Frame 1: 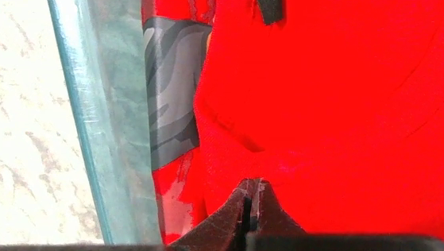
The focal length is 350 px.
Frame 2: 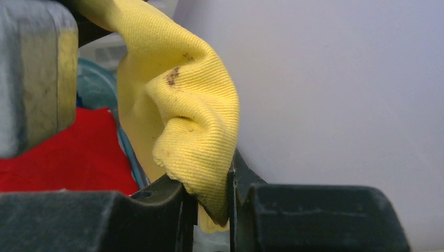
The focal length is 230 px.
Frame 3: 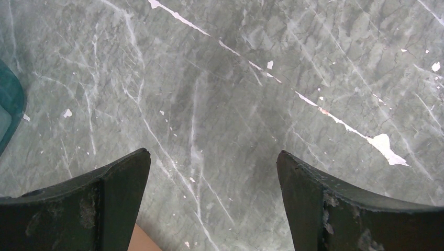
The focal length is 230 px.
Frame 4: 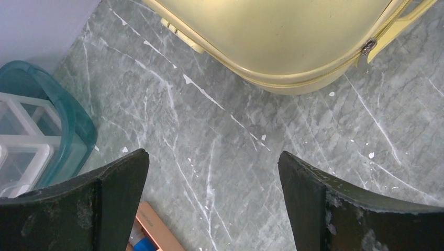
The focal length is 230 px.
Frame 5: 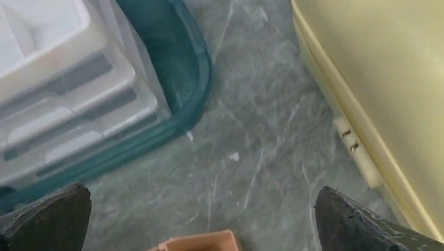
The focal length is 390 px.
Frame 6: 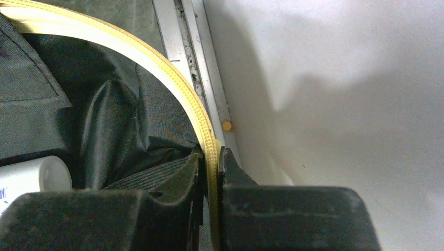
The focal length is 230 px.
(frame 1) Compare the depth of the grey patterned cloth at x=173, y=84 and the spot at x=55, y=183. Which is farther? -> the spot at x=55, y=183
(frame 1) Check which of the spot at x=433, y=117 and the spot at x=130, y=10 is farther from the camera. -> the spot at x=130, y=10
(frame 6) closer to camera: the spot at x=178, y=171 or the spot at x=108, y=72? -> the spot at x=178, y=171
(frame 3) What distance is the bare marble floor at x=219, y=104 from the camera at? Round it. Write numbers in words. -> twenty-four centimetres
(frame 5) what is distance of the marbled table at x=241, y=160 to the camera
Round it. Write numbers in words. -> fifty-one centimetres
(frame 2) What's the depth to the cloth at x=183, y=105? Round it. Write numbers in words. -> ten centimetres
